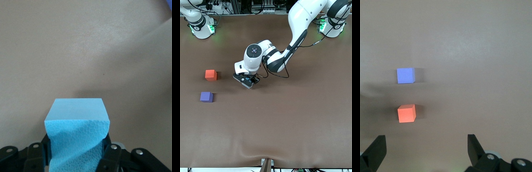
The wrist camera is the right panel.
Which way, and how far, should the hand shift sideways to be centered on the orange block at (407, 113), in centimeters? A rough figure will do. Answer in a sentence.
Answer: Measured left/right from the fingertips, the orange block at (407, 113) sits 11 cm left.
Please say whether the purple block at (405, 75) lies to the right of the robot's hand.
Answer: nope
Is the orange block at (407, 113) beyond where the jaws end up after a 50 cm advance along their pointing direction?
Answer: nope
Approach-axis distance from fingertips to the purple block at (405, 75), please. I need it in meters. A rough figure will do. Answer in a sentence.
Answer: The forward offset of the purple block at (405, 75) from the gripper's fingertips along the approach axis is 0.39 m.
